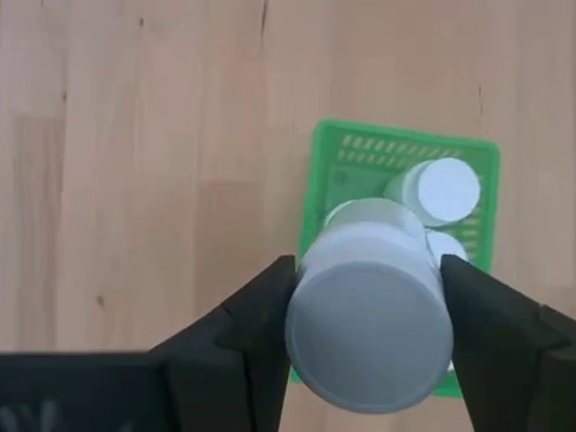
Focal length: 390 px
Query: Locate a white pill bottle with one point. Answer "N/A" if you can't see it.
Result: (364, 323)
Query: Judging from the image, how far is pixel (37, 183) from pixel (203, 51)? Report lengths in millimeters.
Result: Roughly 150 mm.
